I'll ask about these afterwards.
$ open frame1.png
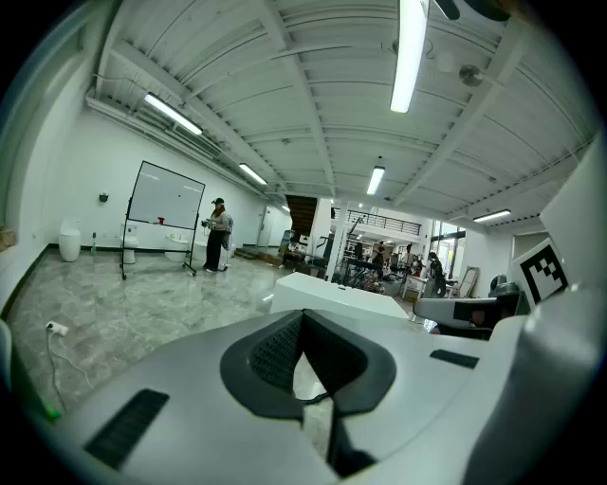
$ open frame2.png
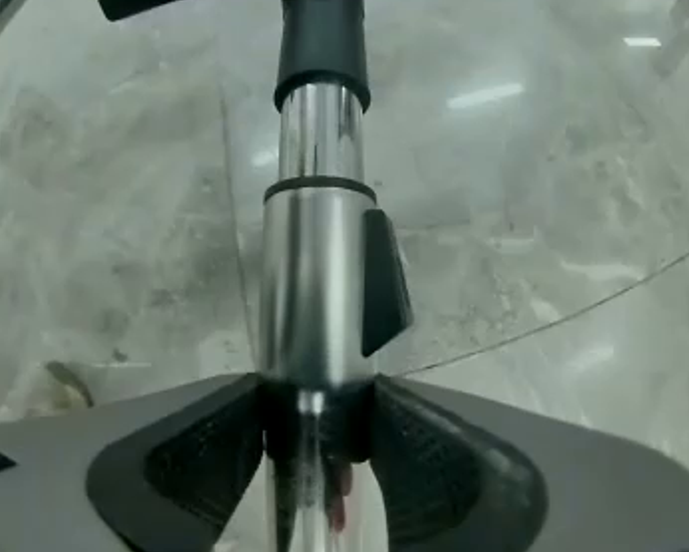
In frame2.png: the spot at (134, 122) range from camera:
0.3 m
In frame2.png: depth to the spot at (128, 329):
0.2 m
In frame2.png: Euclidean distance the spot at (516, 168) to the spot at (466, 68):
0.1 m
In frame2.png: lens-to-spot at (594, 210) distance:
0.2 m
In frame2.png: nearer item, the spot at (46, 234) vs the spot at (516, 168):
the spot at (516, 168)
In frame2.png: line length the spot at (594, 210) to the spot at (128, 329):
0.4 m
